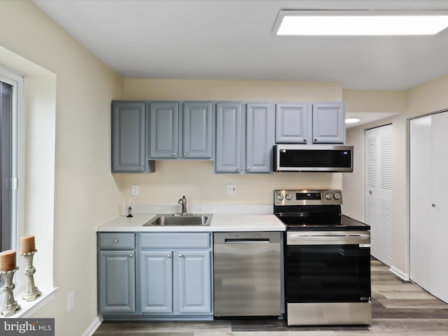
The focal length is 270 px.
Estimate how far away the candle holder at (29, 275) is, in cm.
164.7
